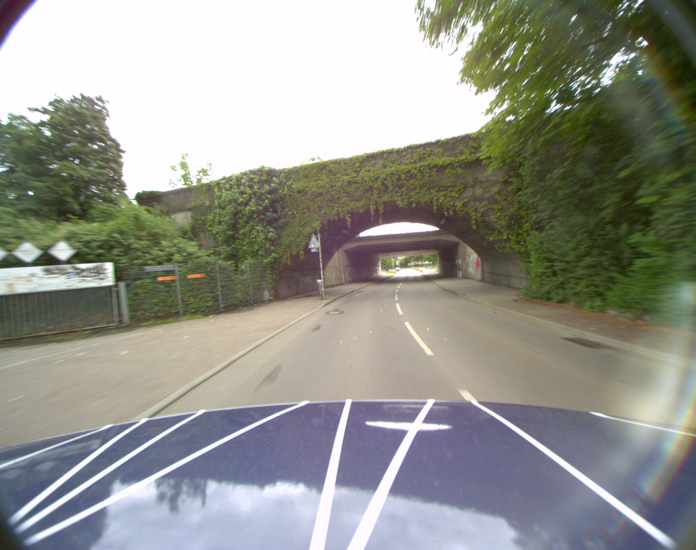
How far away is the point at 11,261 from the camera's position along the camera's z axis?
843 centimetres

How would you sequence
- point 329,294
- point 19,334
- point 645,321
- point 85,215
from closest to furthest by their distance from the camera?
point 645,321 → point 19,334 → point 85,215 → point 329,294

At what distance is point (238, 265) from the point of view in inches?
598

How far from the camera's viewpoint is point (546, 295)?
30.0 feet

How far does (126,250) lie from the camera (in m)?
10.0

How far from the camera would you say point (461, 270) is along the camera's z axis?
29.3m

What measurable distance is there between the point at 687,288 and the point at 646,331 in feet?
3.84

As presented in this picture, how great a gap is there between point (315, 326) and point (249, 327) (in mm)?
2153

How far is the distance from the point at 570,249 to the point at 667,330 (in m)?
3.24

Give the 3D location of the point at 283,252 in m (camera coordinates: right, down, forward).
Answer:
(-4.07, -1.54, 15.05)

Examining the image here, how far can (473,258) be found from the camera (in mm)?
24207

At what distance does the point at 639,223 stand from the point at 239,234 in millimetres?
16798

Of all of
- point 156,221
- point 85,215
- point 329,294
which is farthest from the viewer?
point 329,294

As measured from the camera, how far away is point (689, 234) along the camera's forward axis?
5.49 m

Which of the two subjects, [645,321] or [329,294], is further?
[329,294]

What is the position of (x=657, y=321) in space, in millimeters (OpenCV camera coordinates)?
(6860, 983, 5441)

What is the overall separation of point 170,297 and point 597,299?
15100mm

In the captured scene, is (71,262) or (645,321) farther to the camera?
(71,262)

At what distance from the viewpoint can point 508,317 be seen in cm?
832

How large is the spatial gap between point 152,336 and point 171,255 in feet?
13.4

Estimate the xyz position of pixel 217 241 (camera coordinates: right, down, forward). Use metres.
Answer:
(-8.48, -2.31, 15.74)

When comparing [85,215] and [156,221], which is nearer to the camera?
[156,221]

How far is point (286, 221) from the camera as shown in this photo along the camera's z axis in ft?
48.8
